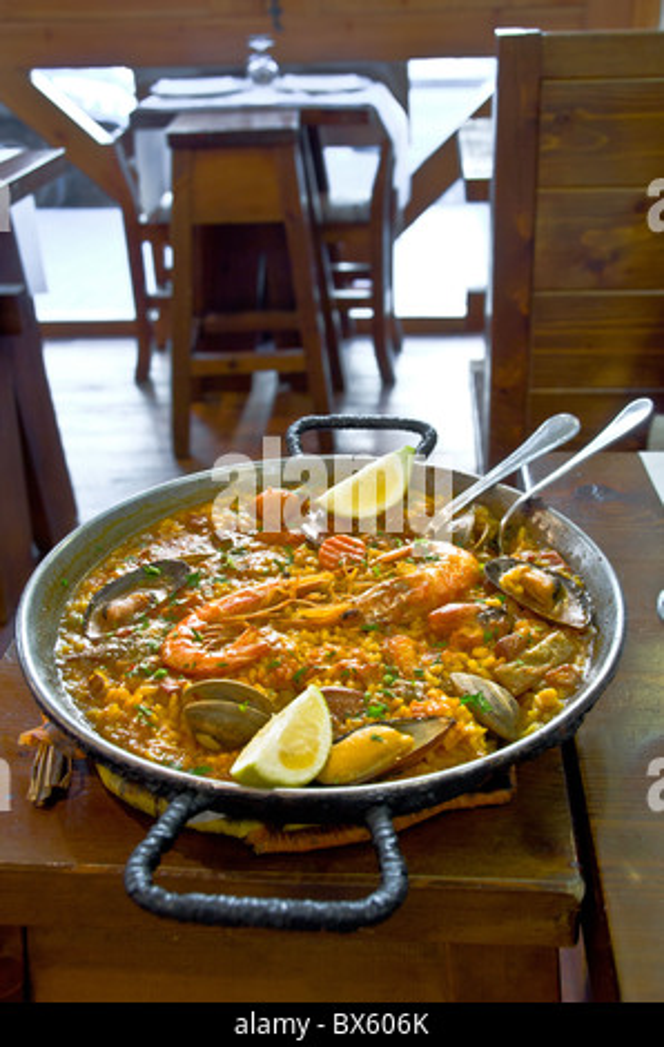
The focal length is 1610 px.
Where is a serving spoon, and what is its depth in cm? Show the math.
Location: (591, 448)
Edges: (500, 535), (649, 399)
Span in pixels = √((649 - 500)² + (535 - 399)²) = 202 px
Actual span ≈ 12.6 cm
Depth = focal length × actual span / span in pixels = 1610 × 12.6 / 202 = 100.4 cm
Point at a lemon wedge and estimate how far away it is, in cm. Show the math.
Location: (288, 745)
Edges: (246, 785), (326, 707)
Span in pixels = √((326 - 246)² + (785 - 707)²) = 112 px
Actual span ≈ 5.5 cm
Depth = focal length × actual span / span in pixels = 1610 × 5.5 / 112 = 79.1 cm
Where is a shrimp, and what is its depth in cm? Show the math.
Location: (404, 591)
Edges: (293, 624), (477, 562)
Span in pixels = √((477 - 293)² + (624 - 562)²) = 194 px
Actual span ≈ 11.4 cm
Depth = focal length × actual span / span in pixels = 1610 × 11.4 / 194 = 94.6 cm
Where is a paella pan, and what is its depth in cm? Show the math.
Location: (313, 642)
Edges: (27, 678), (620, 647)
Span in pixels = √((620 - 27)² + (678 - 647)²) = 594 px
Actual span ≈ 33.1 cm
Depth = focal length × actual span / span in pixels = 1610 × 33.1 / 594 = 89.7 cm
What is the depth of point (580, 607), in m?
0.91
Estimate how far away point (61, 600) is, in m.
0.95
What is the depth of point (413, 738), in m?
0.81
